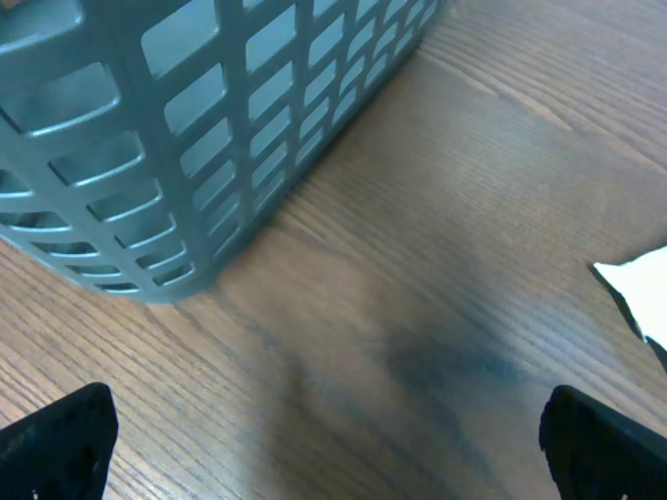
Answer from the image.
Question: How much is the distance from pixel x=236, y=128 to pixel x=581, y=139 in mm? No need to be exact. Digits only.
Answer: 269

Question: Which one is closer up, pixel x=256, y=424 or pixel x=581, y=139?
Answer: pixel x=256, y=424

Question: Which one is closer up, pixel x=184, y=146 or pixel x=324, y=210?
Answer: pixel x=184, y=146

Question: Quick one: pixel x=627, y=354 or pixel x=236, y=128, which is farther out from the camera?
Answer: pixel x=627, y=354

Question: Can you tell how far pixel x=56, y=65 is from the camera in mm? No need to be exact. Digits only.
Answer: 88

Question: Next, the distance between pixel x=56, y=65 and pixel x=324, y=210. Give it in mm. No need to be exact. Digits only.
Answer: 198

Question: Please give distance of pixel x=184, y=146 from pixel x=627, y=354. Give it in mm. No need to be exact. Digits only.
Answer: 251

